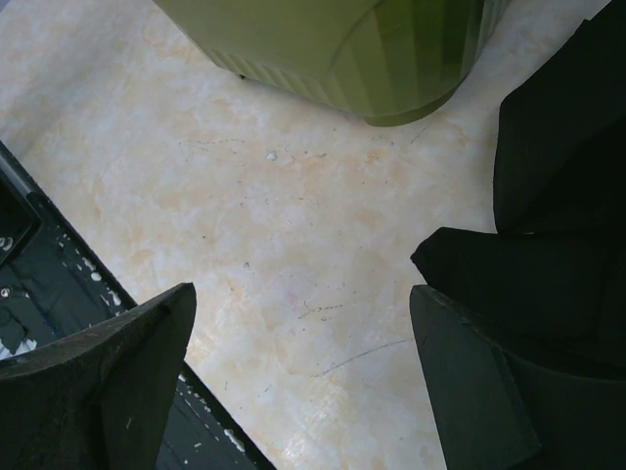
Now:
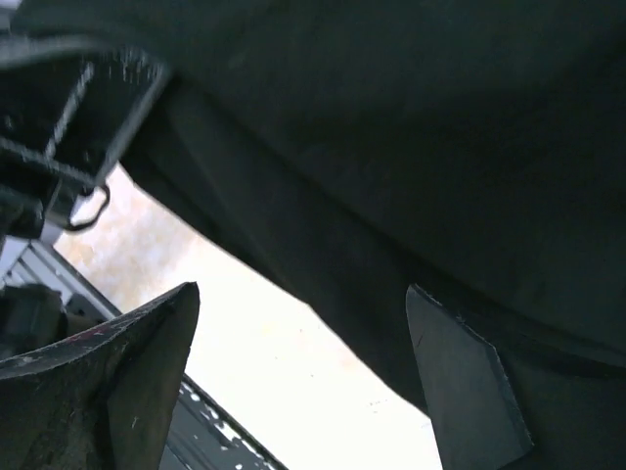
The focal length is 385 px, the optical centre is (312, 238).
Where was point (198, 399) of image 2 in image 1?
[98, 279]
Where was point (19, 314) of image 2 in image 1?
out of view
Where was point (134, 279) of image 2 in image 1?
[42, 125]
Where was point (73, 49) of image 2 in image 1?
out of view
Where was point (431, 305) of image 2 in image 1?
on the gripper
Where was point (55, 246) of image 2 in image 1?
out of view
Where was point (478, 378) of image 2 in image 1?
on the gripper
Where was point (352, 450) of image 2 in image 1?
[284, 365]
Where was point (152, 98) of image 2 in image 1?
moved
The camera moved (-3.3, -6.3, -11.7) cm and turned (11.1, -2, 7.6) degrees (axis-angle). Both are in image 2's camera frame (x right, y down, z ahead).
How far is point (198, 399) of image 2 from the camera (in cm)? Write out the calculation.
Match in image 1: (98, 279)
Lens distortion: small
Without the rotation = (98, 279) rotated by (-11.1, 2, -7.6) degrees = (118, 384)
Disparity in x = 118 − 198 = -80 px
Pixels from centre = 118 − 312 = -194 px
Depth = (focal length × move right − pixels from centre × move ahead) / disparity = (385 × (-3.3) − (-194) × (-11.7)) / (-80) = (-1270.5 − 2269.8) / (-80) = -3540.3 / (-80) = 44.3 cm
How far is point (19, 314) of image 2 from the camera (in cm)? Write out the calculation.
Match in image 1: out of view, so can't triangulate
Depth ≈ 41.1 cm
